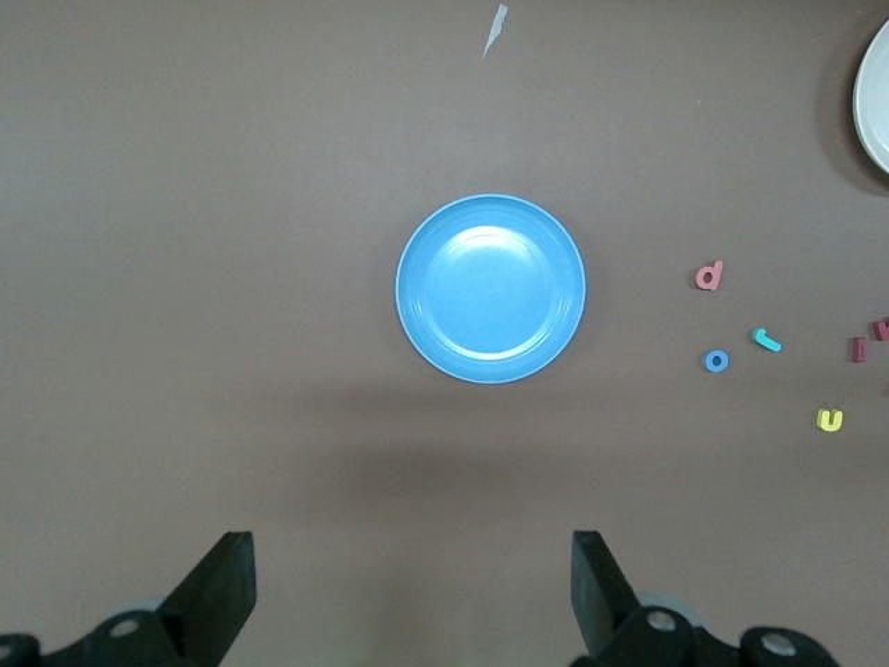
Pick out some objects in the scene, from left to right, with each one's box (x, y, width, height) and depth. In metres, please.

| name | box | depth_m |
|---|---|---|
| blue plate | [396, 195, 190, 189] | 0.579 |
| pink letter | [696, 261, 28, 29] | 0.584 |
| yellow letter | [817, 409, 26, 23] | 0.600 |
| pink letter | [853, 338, 14, 25] | 0.589 |

